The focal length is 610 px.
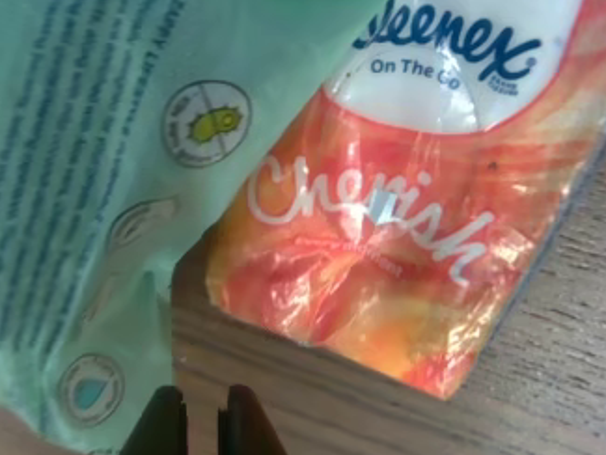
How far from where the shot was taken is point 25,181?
99 mm

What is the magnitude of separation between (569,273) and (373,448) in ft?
0.230

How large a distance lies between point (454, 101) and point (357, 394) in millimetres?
83

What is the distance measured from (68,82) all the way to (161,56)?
0.053ft

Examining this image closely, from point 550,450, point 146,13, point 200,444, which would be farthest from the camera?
point 200,444

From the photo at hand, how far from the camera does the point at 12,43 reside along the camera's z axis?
92 mm

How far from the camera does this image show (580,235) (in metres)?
0.128

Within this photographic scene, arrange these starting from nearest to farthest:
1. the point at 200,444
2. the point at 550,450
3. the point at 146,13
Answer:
the point at 146,13
the point at 550,450
the point at 200,444

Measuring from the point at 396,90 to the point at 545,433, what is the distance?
0.317 ft

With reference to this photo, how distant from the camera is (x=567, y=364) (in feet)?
0.474

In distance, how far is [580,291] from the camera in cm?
13.5

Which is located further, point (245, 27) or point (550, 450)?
point (550, 450)

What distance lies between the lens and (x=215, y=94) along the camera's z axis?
99mm

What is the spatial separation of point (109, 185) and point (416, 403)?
97 millimetres

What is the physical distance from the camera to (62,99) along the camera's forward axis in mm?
95

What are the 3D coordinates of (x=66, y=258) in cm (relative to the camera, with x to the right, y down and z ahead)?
(-4.3, 0.6, 10.5)

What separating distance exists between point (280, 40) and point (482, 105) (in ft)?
0.116

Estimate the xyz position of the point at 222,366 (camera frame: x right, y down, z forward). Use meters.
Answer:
(-0.022, 0.037, 0.162)

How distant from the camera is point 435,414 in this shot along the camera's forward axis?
15.9 cm

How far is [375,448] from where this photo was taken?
0.168 metres

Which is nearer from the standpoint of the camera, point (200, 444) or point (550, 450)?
point (550, 450)

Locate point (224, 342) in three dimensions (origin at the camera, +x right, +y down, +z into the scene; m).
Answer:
(-0.021, 0.030, 0.157)

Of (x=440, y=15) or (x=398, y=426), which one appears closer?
(x=440, y=15)
